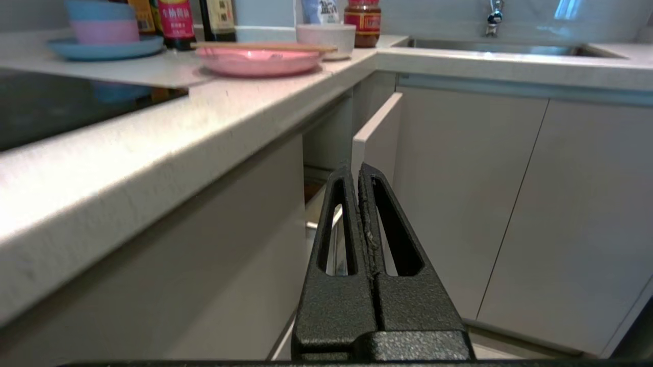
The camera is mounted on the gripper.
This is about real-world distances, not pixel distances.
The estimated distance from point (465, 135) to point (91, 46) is 78 centimeters.
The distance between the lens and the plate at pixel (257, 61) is 45 centimeters.
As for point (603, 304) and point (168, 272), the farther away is point (603, 304).
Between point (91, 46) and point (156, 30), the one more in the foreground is point (91, 46).
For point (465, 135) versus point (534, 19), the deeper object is point (534, 19).
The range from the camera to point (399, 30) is 126 centimeters.
